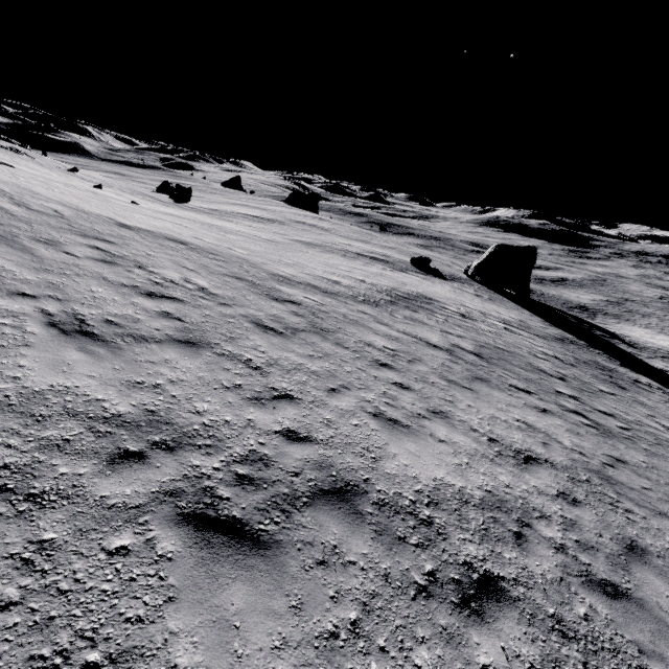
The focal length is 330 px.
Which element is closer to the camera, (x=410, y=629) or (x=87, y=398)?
(x=410, y=629)

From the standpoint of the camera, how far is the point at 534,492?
6.67m

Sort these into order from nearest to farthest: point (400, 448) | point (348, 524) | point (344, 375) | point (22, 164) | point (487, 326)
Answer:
point (348, 524) < point (400, 448) < point (344, 375) < point (487, 326) < point (22, 164)

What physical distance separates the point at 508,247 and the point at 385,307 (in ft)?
112

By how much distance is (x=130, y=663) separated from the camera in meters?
2.54

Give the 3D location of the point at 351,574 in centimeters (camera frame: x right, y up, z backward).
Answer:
(20, -280, -390)

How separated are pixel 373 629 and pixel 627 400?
18.7 m

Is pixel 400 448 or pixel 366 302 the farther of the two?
pixel 366 302

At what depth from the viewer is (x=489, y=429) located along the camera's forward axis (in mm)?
8445

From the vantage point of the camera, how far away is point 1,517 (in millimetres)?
2992

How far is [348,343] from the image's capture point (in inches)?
401

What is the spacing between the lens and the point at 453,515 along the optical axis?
531cm

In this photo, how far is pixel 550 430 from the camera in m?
9.73

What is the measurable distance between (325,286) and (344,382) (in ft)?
30.4

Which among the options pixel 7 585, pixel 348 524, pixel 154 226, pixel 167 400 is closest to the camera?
pixel 7 585

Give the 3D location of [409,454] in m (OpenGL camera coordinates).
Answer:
(1.41, -2.25, -6.29)

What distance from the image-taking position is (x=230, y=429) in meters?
5.12

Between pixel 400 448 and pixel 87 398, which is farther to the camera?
pixel 400 448

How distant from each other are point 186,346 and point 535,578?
6961 millimetres

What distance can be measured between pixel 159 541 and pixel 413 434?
16.3 feet

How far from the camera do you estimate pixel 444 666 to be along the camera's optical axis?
11.3 ft

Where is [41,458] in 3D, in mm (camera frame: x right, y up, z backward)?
(-3133, -1324, -3574)

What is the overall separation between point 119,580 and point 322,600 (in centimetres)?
196
